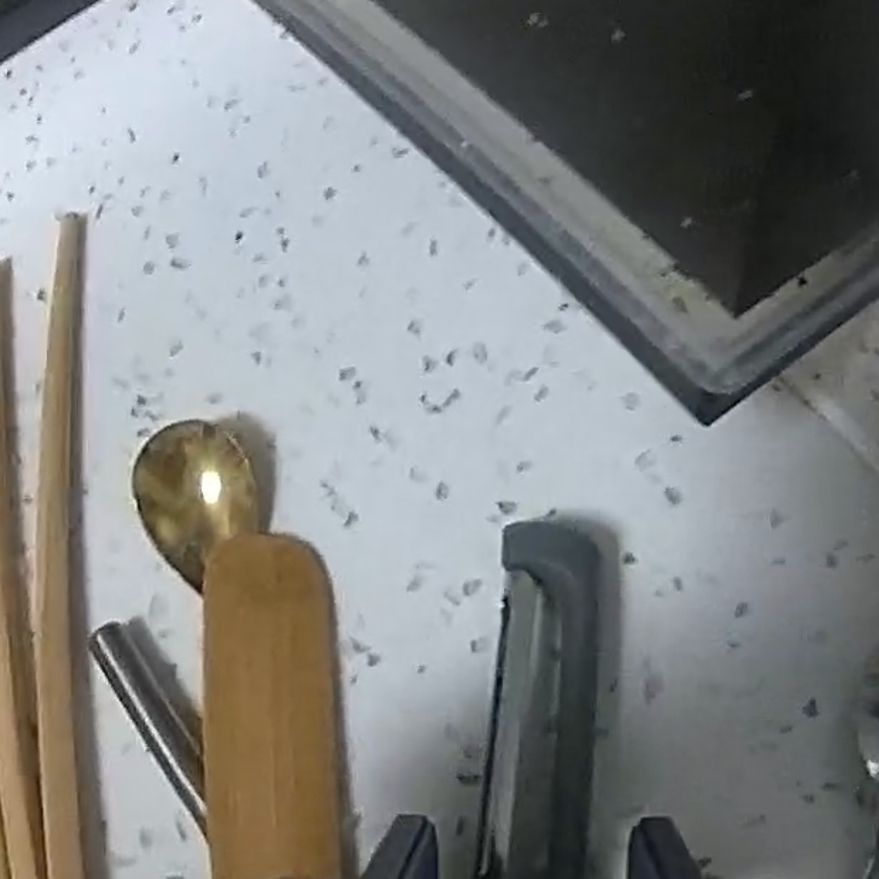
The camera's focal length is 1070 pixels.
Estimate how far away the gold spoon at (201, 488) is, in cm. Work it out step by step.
Actual size ≈ 2.7 cm
Opposite edges: (148, 538), (247, 447)
Size in the image = √((247 − 148)² + (538 − 447)²) = 134 px
Depth = focal length × actual size ÷ size in the image = 1070 × 2.7 ÷ 134 = 21.6 cm
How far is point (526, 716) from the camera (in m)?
0.186
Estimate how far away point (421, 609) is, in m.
0.203
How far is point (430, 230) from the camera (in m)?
0.230
